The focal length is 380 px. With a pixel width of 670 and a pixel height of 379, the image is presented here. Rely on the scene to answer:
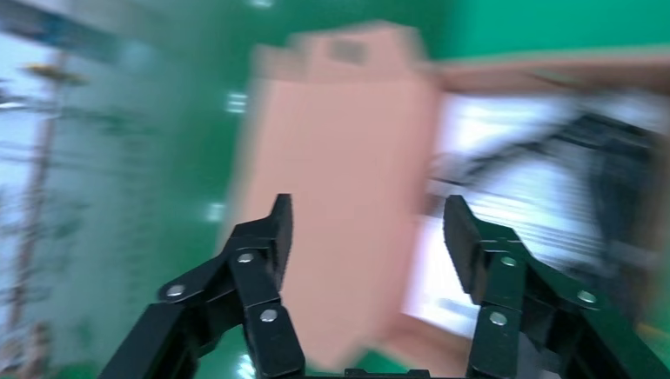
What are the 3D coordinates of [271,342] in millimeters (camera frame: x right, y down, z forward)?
(-14, 35, 85)

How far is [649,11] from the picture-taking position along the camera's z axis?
25.9 cm

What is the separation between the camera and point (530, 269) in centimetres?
11.2

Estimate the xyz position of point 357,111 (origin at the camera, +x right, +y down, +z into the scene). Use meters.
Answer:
(0.024, -0.083, 0.404)

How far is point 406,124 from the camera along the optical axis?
354mm

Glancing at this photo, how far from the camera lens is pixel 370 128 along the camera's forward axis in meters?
0.387

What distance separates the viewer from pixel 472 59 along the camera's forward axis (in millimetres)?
357

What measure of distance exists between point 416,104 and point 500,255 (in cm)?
25.6

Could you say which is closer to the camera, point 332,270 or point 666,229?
point 666,229

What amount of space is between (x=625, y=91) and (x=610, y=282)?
5.33 inches

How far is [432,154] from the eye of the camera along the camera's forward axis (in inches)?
14.16

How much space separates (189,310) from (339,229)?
29.7cm

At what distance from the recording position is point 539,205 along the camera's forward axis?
0.294m

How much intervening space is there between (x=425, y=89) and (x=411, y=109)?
0.022 metres

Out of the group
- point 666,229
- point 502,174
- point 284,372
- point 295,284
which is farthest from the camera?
point 295,284

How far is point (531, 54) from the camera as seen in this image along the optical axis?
1.037 feet

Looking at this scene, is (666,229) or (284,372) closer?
(284,372)

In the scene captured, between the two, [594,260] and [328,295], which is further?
[328,295]

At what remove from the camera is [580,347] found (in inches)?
3.67

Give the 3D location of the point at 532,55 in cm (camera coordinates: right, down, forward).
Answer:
(16.7, -11.4, 31.5)

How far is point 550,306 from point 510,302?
1.7 centimetres

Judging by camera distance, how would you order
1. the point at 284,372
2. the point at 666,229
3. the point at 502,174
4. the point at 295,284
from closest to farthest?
the point at 284,372 < the point at 666,229 < the point at 502,174 < the point at 295,284

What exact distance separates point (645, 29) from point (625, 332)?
0.891 ft
